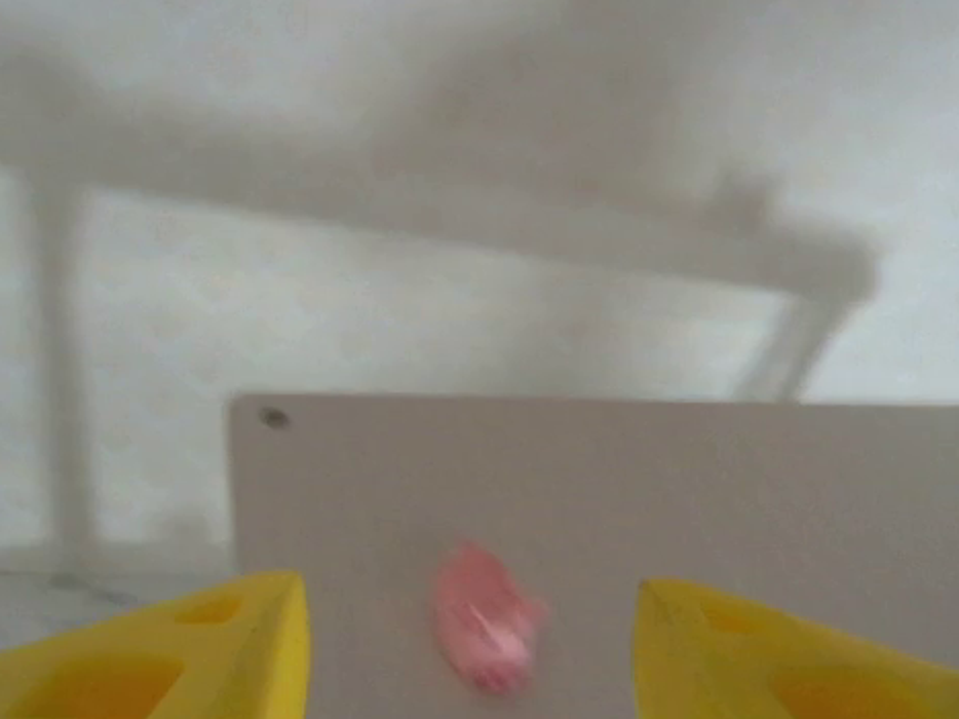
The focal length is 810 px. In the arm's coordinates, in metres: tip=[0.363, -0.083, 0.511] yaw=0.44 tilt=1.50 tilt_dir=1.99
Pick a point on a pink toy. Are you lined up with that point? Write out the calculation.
Pink toy: at (485, 625)
Where the gripper would land, going straight down: below the picture
Gap right in the picture ≈ 0.035 m
Gap up in the picture ≈ 0.110 m
Picture right, in the arm's axes = (cos(yaw), sin(yaw)) = (cos(0.44), sin(0.44)) = (0.905, 0.426)
Picture up, in the arm's axes = (-sin(yaw), cos(yaw)) = (-0.426, 0.905)
Move = gap right × picture right + gap up × picture up = 0.035 × (0.905, 0.426) + 0.110 × (-0.426, 0.905) = (-0.015, 0.114) m
New position = tip + move = (0.363, -0.083) + (-0.015, 0.114) = (0.348, 0.031) m
Length of the move = √((-0.015)² + 0.114²) = 0.115 m
Lined up (within 0.02 m)? 0.115 ≥ 0.02, so no
